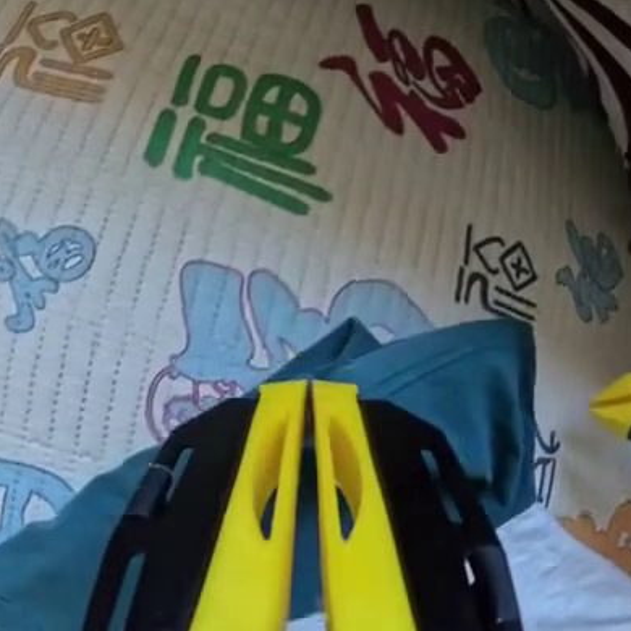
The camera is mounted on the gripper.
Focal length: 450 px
Operator: In this picture, how far from the camera is the bed mat at pixel <13, 117>? Report lengths in centimetres.
Robot: 21.1
Operator: Going by depth from the camera, is point <143, 89> the nearer one relative to point <465, 46>? Yes or no?
Robot: yes
Operator: Point <330, 308> is less than 42 centimeters from camera, true? Yes or no?
Robot: yes
Operator: How long would a straight line from point <266, 21> to the bed mat at pixel <13, 117> be? Report lengths in centimetres.
Robot: 16.9
Operator: From where this photo was taken, how far away is point <86, 528>? Report lengths in centimetres.
Robot: 18.9
Operator: Could you estimate how far point <266, 21> is from the camera? Report lengths in centimetres.
Robot: 27.4
Operator: how far is it point <330, 308> to point <465, 46>
Report lengths in centimetres.
Robot: 25.9
Operator: Find the distance between point <175, 59> and the camera. Report lengths in centimetres.
Robot: 24.9
